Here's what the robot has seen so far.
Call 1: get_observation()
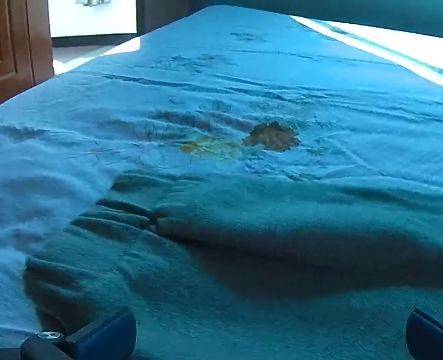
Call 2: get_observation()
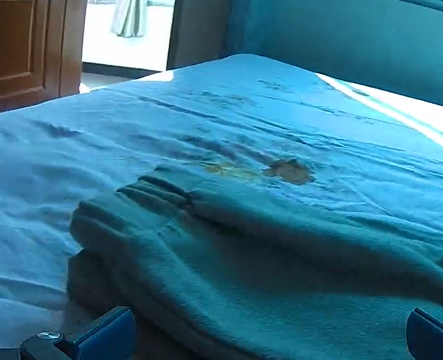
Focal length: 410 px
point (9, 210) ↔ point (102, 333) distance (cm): 23
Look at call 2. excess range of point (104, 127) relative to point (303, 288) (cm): 29
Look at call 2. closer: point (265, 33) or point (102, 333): point (102, 333)
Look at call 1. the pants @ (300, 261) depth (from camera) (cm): 22
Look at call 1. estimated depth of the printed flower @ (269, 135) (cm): 43
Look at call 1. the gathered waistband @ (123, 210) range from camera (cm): 24
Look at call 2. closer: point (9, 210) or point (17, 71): point (9, 210)
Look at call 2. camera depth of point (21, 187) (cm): 33
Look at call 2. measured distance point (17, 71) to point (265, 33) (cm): 126
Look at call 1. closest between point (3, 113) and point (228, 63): point (3, 113)
